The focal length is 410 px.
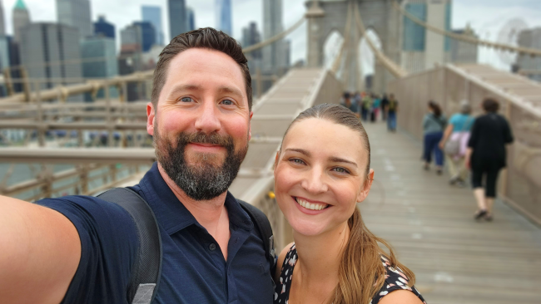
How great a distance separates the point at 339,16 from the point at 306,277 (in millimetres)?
32201

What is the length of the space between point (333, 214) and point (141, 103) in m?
11.6

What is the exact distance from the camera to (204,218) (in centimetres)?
114

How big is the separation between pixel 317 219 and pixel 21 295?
28.9 inches

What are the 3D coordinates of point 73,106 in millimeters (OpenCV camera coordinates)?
(-4597, -1059, 9648)

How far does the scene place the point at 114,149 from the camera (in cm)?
236

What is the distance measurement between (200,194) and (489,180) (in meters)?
4.17

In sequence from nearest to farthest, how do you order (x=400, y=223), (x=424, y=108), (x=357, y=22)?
1. (x=400, y=223)
2. (x=424, y=108)
3. (x=357, y=22)

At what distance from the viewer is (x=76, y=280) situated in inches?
27.4

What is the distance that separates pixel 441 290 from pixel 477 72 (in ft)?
16.1

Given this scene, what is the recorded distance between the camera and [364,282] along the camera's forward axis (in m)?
1.11

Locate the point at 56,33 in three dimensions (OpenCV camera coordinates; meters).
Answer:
(-13.12, -7.26, 25.28)

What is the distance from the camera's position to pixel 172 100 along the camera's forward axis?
1095 millimetres

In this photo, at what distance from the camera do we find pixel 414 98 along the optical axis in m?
10.6

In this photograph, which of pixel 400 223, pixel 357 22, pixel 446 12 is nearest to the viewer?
pixel 400 223

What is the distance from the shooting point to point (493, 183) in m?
4.38

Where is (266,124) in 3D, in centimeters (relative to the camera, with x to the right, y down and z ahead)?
(-4, -32, 467)

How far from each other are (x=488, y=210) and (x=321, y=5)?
1147 inches

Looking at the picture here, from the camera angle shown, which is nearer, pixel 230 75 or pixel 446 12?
pixel 230 75

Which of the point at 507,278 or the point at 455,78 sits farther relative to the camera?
the point at 455,78

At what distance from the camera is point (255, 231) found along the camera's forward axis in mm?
1297

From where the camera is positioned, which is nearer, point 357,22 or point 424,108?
point 424,108

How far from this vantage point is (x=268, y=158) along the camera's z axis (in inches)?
124
